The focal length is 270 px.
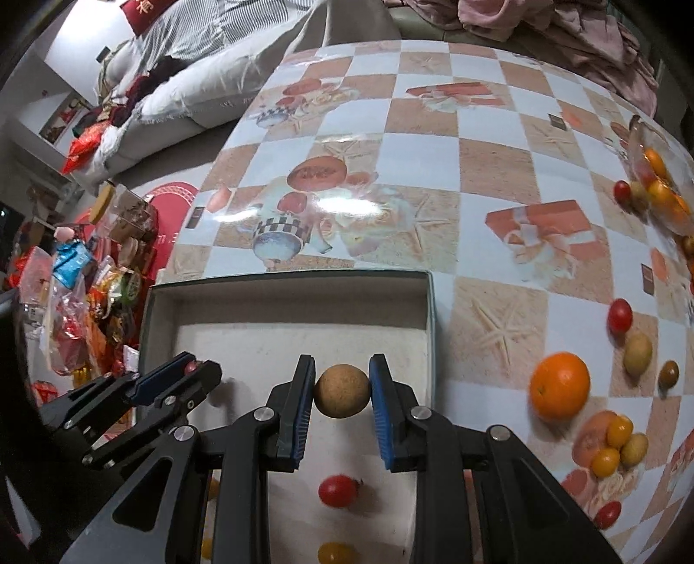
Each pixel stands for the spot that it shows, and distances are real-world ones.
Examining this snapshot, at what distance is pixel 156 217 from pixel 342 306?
0.69 m

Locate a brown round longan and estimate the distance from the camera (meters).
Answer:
(342, 391), 0.108 meters

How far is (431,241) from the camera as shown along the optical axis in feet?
0.54

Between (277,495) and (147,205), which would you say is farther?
(147,205)

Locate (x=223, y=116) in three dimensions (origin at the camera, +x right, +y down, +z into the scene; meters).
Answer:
(-0.547, -0.838, 0.953)

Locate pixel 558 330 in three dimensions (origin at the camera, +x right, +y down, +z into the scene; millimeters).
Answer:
(138, 22, 126)

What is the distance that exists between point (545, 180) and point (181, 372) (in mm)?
311

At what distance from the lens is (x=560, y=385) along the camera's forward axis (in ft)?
0.30

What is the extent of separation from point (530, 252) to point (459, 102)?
0.17 metres

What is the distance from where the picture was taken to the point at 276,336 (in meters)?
0.17

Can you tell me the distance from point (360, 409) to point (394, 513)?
3.40 inches

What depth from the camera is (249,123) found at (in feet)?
0.87

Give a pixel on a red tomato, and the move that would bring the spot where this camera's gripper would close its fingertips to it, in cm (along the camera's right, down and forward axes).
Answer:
(338, 490), offset (-0.2, 6.9, -1.2)

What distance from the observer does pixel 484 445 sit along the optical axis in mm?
62

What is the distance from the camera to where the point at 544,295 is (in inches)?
5.28

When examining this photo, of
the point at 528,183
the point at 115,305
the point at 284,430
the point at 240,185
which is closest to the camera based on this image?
the point at 284,430

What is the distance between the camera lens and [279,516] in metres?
0.13

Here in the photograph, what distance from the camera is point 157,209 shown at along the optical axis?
1.991 ft

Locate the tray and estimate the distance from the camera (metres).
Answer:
(286, 278), 0.152 metres

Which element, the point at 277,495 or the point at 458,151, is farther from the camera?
the point at 458,151
